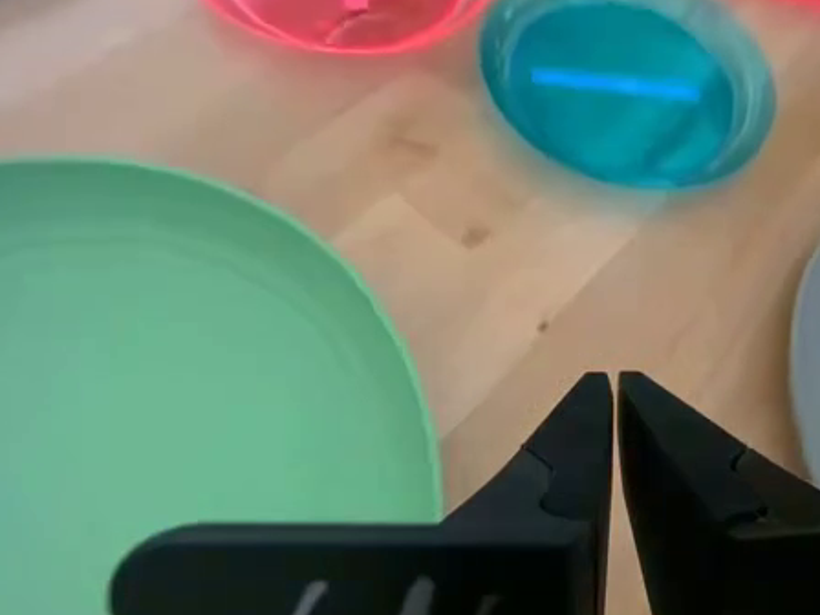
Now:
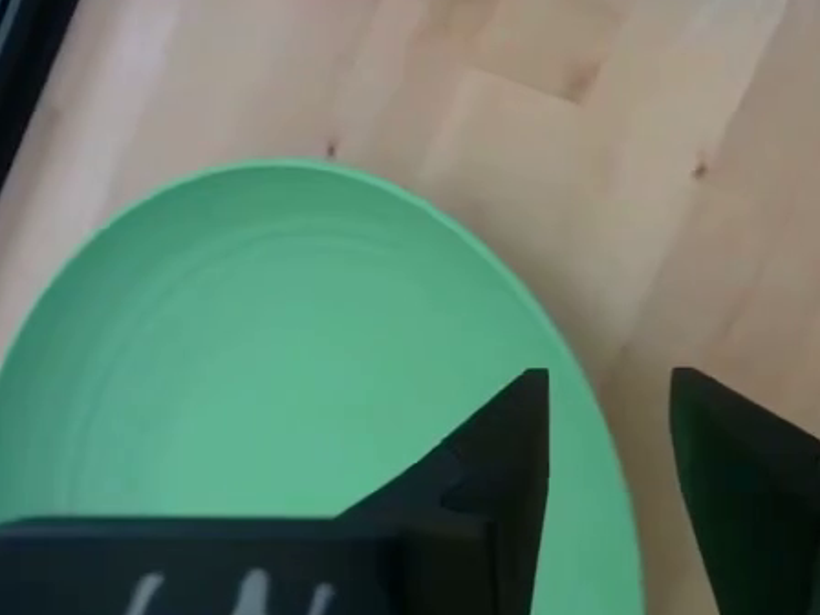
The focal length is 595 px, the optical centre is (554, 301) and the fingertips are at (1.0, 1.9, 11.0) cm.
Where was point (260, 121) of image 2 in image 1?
[192, 151]
